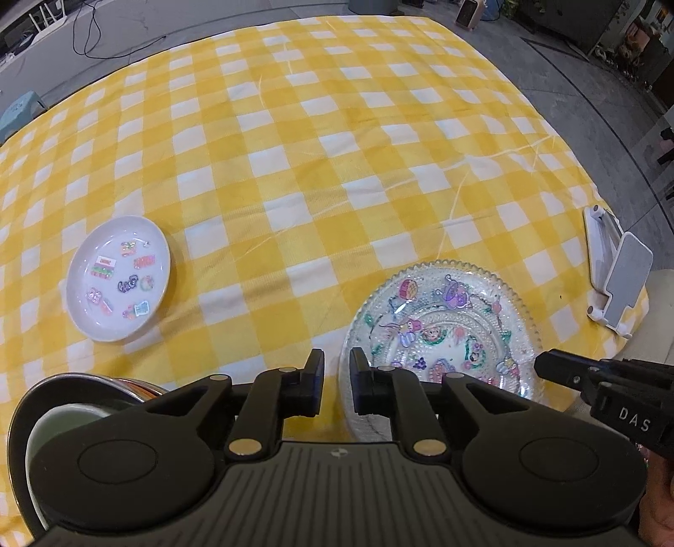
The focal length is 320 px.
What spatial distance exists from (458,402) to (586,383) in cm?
13.2

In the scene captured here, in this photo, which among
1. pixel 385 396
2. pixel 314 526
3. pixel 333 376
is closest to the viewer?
pixel 314 526

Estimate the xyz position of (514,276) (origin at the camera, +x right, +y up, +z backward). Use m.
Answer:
(0.149, 0.004, -0.242)

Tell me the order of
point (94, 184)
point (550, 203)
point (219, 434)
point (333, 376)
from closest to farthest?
1. point (219, 434)
2. point (333, 376)
3. point (94, 184)
4. point (550, 203)

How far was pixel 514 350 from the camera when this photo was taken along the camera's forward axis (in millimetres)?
203

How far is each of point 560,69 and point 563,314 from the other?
2245 mm

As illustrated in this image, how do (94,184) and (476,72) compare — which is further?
(476,72)

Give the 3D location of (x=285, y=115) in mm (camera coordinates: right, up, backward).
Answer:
(-53, 160, -273)

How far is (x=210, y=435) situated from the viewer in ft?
0.225

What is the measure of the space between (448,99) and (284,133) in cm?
20.3

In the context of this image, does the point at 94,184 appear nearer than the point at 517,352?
No

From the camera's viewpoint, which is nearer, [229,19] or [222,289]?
[222,289]

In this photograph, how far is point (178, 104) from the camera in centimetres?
26.8

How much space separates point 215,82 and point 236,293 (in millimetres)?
253

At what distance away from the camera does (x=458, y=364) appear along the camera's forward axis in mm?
203

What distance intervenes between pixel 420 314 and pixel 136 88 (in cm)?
40.6

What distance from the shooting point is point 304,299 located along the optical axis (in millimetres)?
215

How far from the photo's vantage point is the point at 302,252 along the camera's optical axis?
22.7 cm

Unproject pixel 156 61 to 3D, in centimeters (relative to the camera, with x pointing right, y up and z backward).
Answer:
(-25.2, 30.0, -29.8)

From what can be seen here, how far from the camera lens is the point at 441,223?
0.250m

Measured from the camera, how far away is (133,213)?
0.723 feet

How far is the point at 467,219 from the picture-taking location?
256 mm

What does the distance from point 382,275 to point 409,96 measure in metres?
0.223
